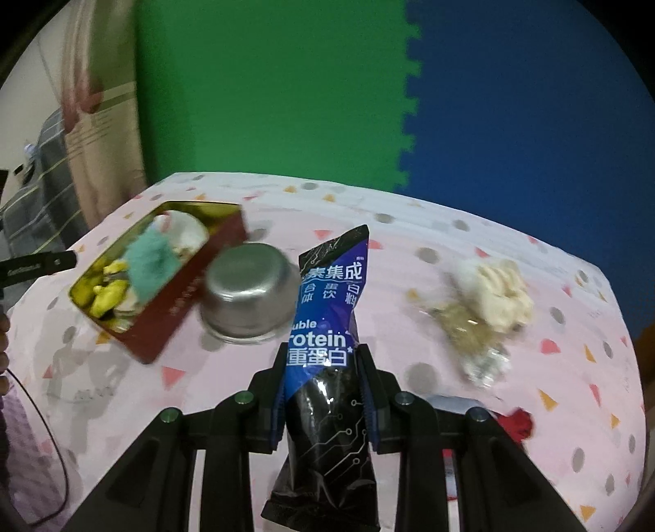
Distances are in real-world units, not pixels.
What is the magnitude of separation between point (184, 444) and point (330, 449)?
5.1cm

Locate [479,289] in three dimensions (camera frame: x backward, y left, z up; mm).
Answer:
(-210, -151, -7)

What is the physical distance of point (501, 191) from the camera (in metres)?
0.360

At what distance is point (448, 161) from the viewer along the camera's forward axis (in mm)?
379

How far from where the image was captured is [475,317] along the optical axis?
0.741ft

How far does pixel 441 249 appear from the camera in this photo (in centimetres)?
33.3

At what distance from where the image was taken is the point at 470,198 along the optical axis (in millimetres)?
401

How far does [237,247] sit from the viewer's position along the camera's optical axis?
0.270m

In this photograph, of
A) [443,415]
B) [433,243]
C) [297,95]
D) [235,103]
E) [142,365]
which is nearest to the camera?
[443,415]

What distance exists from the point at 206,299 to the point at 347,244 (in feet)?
0.544

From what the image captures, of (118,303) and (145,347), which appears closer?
(145,347)

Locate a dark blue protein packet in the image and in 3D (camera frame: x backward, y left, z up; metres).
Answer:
(328, 327), at (-0.107, -0.002, -0.019)

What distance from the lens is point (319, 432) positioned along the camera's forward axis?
0.080 m

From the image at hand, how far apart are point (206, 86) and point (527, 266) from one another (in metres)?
0.770

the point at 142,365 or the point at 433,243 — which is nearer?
the point at 142,365

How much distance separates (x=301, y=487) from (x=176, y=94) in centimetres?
80.6

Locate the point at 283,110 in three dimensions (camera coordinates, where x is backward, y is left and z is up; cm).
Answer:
(-42.4, 8.1, 35.2)

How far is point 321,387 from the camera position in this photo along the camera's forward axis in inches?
3.58

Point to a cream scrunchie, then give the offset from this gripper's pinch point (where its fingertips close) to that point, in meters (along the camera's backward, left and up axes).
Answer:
[502, 287], offset (-0.073, -0.175, 0.032)

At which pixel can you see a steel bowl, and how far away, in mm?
[247,294], 223 mm
